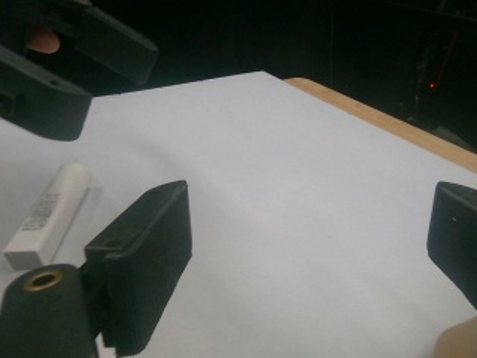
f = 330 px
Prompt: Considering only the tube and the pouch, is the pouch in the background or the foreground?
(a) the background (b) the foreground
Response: b

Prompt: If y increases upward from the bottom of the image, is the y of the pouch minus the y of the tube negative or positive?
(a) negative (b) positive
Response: a

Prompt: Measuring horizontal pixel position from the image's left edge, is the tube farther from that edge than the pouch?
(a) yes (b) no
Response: b

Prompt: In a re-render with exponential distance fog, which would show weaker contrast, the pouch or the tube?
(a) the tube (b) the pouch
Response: a

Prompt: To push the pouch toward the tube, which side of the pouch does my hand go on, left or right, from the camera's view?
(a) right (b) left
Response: a

